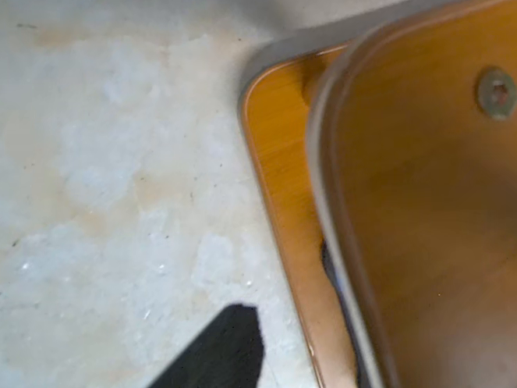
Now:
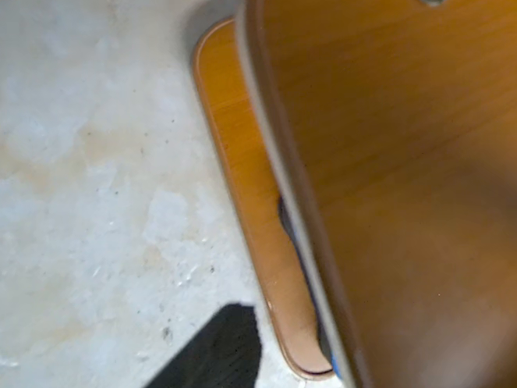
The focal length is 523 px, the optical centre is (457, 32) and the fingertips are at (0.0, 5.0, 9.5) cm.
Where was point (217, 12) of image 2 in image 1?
[264, 57]
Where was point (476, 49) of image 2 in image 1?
out of view
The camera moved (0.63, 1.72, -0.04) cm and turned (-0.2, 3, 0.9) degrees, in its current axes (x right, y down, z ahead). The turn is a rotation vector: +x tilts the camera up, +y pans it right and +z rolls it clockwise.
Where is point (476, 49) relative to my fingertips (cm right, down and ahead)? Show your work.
Match in image 1: out of view, so can't triangulate
Estimated depth: about 9.0 cm
Right of the camera = (x - centre x) * depth / focal length = (476 - 457) * 9.0 / 523 = 0.3 cm
Down from the camera = (y - centre y) * depth / focal length = (49 - 32) * 9.0 / 523 = 0.3 cm
From the fingertips = (right, down, depth) - fingertips = (0.3, 0.3, 9.0) - (0.0, 5.0, 9.5) = (0.3, -4.7, -0.5) cm
Between the fingers? no
